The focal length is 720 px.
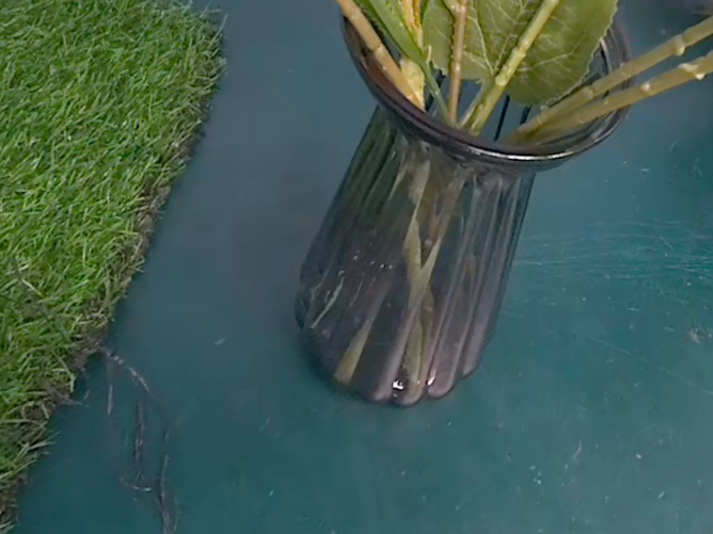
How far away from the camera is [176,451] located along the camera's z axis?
36.4cm

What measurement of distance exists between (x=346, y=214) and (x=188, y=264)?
0.401 ft

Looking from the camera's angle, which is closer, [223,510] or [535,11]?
[535,11]

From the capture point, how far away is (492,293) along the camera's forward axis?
316 mm

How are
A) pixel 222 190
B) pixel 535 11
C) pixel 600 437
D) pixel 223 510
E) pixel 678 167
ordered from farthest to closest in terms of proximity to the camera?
pixel 678 167 → pixel 222 190 → pixel 600 437 → pixel 223 510 → pixel 535 11

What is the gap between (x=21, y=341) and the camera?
37.1 centimetres

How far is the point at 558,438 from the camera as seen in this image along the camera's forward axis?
1.241 feet

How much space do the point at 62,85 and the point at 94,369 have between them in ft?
0.49

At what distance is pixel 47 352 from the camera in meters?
0.37

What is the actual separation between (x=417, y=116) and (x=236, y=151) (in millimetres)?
238

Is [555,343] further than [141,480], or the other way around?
[555,343]

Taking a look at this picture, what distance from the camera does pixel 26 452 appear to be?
1.165 ft

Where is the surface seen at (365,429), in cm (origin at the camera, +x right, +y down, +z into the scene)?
(0.9, 7.4, 37.3)

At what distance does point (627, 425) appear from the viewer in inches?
15.12

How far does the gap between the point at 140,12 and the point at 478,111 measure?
0.28 m

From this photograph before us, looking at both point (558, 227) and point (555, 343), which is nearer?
point (555, 343)

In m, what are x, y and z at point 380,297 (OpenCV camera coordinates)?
(0.013, 0.012, 0.311)

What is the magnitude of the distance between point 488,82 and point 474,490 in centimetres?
19.9

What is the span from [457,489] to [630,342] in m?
0.13

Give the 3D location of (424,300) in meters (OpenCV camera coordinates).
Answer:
(0.030, 0.013, 0.298)

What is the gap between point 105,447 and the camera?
1.189 feet

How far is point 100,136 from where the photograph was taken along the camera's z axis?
1.378ft

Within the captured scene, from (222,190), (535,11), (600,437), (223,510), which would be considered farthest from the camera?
(222,190)
